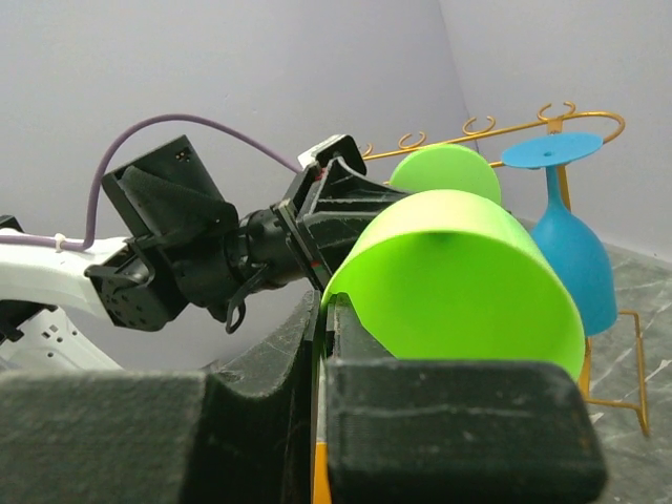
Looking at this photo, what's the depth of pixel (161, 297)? About 314 mm from the camera.
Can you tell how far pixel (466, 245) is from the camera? That's 168 mm.
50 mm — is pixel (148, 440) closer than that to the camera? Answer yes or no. Yes
